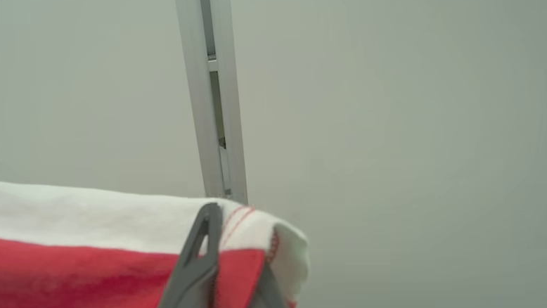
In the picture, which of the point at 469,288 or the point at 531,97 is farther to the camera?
the point at 469,288

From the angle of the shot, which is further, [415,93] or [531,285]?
[531,285]

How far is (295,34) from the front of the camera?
1.865ft

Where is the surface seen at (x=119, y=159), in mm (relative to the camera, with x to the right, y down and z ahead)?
(-309, 9, 661)

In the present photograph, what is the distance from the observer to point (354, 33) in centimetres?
56.1

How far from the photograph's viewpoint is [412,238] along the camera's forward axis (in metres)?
0.638

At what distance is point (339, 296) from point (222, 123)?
40.4 cm

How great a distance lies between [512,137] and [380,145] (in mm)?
181

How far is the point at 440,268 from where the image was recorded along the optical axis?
64.7 cm

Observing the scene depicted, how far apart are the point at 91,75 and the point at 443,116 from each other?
23.67 inches

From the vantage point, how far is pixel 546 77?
1.808 ft

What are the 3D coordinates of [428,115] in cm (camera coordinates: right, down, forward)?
(23.1, -5.6, 58.2)

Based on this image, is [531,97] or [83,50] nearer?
[531,97]

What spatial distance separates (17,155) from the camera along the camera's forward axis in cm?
68.7

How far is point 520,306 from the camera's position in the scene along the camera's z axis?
0.648 metres

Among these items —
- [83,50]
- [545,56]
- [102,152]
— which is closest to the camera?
[545,56]

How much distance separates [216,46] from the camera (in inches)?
23.02

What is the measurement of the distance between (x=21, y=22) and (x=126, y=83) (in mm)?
241

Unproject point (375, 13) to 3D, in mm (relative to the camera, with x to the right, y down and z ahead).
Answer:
(142, -200, 551)

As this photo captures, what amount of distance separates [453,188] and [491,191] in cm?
5.4

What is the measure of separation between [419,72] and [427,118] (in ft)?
0.235

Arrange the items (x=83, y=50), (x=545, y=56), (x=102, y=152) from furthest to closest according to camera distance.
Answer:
(x=102, y=152) > (x=83, y=50) > (x=545, y=56)

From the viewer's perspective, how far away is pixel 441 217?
2.040 ft
